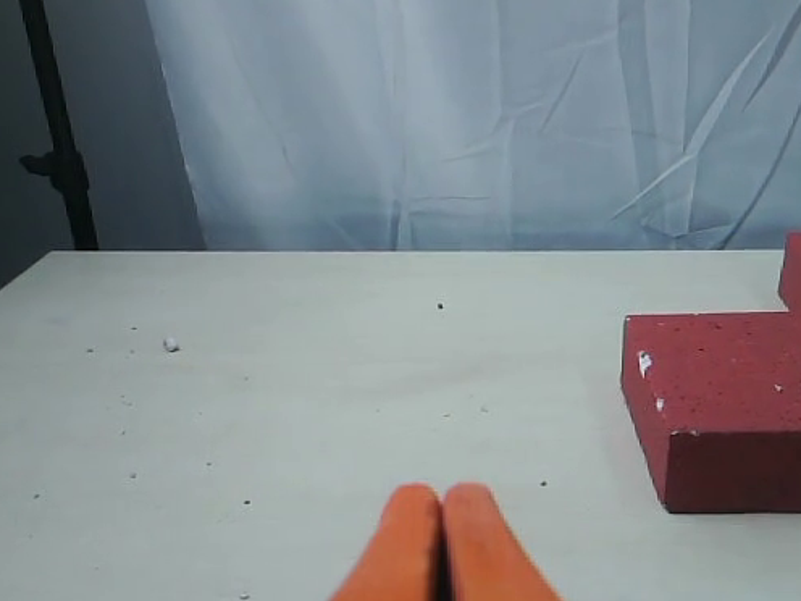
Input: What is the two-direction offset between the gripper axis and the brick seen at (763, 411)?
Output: Right by 158 millimetres / down by 97 millimetres.
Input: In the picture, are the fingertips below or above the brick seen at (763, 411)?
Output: Below.
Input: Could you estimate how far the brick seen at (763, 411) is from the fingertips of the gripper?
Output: 309 millimetres.
